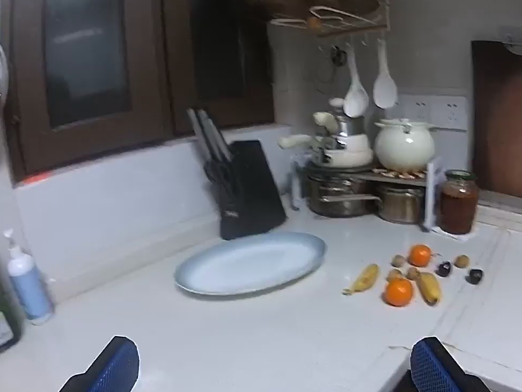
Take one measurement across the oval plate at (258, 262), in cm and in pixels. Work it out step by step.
Actual span ≈ 30.3 cm
Opposite edges: (174, 279), (325, 250)
Span in the image = sqrt((325 - 174)^2 + (279 - 250)^2) = 154 px
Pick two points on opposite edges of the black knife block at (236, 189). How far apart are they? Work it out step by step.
Actual span ≈ 15.2 cm
Opposite edges: (213, 194), (274, 182)
Span in the image = sqrt((274 - 213)^2 + (194 - 182)^2) = 62 px
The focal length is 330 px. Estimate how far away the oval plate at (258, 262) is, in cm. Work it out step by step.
Depth = focal length * actual span / span in the image = 330 * 30.3 / 154 = 64.9 cm
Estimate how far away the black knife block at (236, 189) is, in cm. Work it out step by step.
Depth = focal length * actual span / span in the image = 330 * 15.2 / 62 = 80.9 cm
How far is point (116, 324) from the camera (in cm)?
50.7
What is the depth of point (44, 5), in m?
0.425
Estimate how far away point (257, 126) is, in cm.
93.7
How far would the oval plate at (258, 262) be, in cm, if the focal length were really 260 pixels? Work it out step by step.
Depth = focal length * actual span / span in the image = 260 * 30.3 / 154 = 51.2 cm
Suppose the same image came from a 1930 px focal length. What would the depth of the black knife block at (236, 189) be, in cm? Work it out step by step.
Depth = focal length * actual span / span in the image = 1930 * 15.2 / 62 = 473.2 cm
